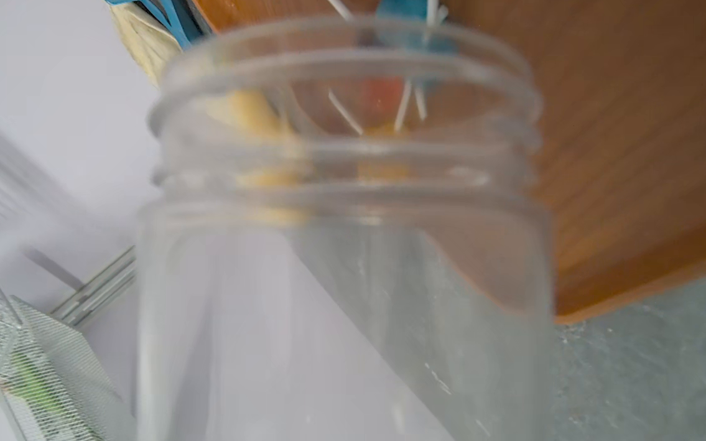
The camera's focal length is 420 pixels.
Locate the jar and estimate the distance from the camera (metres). <341, 330>, 0.05 m
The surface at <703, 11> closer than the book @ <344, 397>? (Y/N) I can't find the book in this picture.
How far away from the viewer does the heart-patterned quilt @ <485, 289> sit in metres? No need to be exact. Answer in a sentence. I can't find the heart-patterned quilt in this picture.
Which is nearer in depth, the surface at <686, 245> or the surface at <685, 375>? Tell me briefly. the surface at <686, 245>
